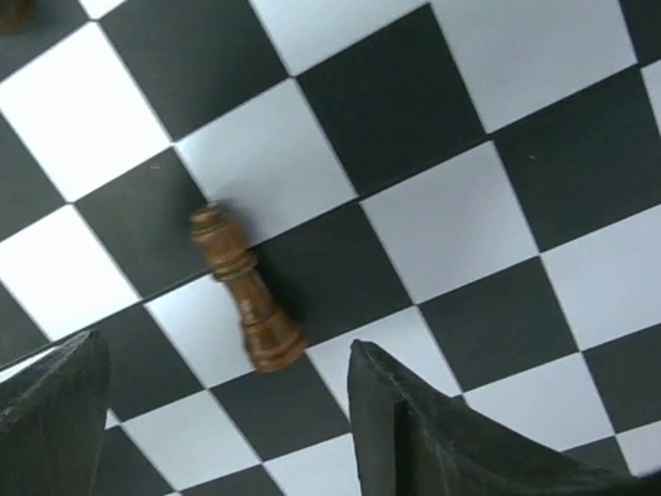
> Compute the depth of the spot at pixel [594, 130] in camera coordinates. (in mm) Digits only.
165
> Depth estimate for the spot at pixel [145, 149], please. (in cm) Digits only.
16.6
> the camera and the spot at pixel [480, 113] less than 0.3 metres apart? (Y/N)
Y
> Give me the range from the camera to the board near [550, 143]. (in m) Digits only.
0.166
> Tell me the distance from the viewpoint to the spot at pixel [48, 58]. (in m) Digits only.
0.155
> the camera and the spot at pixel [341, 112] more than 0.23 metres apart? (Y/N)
N
